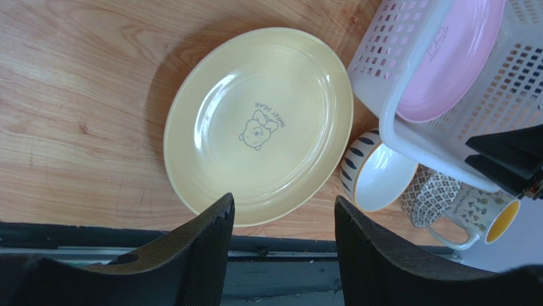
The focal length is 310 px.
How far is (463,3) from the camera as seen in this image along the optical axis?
0.378 m

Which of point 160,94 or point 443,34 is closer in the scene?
point 160,94

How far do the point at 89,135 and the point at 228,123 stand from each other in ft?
0.370

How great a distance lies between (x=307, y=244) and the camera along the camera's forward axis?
17.98 inches

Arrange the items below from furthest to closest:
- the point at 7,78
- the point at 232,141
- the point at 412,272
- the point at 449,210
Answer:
the point at 449,210, the point at 232,141, the point at 7,78, the point at 412,272

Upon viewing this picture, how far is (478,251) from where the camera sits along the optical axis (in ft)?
2.544

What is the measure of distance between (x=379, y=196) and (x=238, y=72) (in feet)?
0.809

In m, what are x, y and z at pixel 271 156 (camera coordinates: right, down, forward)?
(0.000, 0.004, 0.337)

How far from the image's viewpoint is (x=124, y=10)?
22.1 centimetres

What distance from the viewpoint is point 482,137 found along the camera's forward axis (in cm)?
36.9

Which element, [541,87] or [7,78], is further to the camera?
[541,87]

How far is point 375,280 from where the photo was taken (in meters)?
0.079

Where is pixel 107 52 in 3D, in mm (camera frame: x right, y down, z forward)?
(-117, -71, 226)

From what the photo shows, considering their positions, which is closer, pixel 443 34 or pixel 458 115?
pixel 443 34

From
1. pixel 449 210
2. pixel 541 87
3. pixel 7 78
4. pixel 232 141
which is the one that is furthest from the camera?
pixel 449 210

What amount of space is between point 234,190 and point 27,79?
0.195 meters

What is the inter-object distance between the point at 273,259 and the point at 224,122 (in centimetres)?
22.6

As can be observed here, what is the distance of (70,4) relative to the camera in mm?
206

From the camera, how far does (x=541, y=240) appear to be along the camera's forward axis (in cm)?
67.2

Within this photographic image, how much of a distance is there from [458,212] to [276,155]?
0.355m

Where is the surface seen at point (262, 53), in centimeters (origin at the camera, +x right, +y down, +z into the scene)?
(-0.7, -8.6, 27.3)

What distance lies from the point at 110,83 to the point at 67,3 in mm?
55

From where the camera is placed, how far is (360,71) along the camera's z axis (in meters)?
0.301
